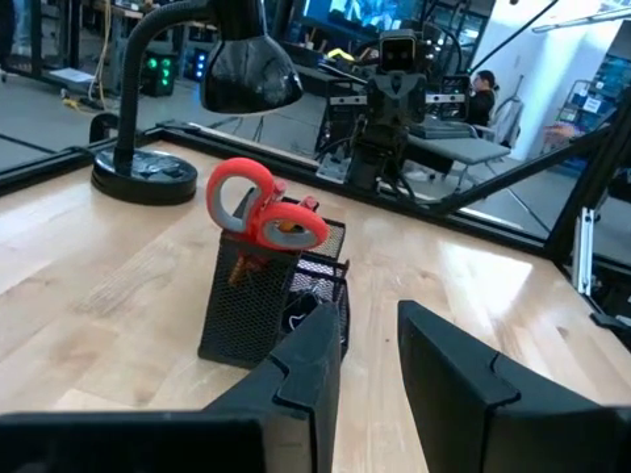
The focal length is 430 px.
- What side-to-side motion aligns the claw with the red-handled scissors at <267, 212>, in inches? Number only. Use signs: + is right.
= -1.7
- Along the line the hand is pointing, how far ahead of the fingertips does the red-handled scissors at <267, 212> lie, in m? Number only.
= 0.134
